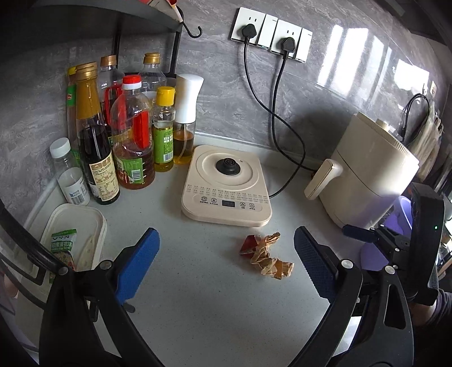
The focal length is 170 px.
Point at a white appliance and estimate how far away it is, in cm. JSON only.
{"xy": [225, 189], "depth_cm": 33.9}
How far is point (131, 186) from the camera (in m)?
0.310
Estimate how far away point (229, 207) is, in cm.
30.6
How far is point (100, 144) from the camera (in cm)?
21.3
